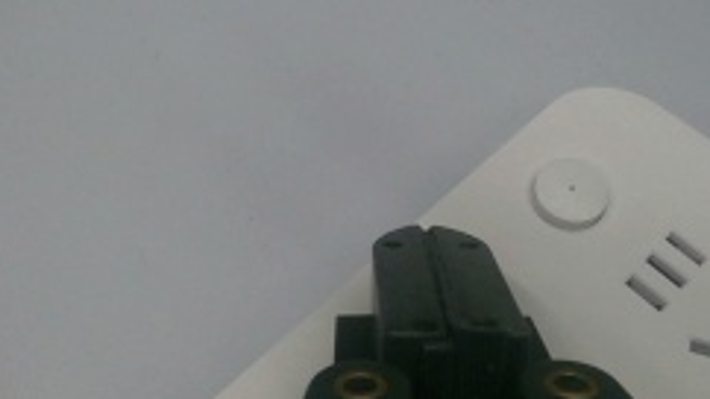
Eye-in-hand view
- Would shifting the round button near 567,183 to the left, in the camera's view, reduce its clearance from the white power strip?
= no
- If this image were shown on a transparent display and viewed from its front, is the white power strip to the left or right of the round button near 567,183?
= right
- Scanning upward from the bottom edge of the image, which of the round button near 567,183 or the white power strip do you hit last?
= the round button
